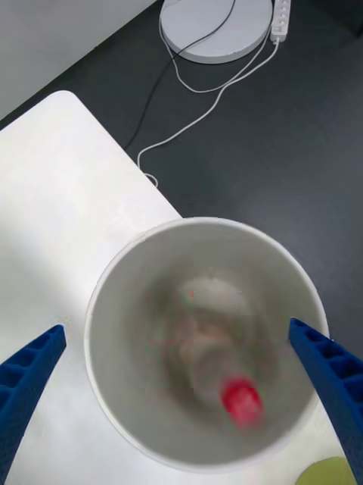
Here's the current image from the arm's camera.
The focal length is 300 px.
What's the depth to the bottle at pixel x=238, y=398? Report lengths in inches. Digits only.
11.9
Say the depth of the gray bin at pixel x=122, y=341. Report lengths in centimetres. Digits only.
32.5
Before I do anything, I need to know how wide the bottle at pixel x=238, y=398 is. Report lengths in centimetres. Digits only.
7.9
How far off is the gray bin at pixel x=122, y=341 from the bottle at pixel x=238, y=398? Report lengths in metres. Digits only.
0.136
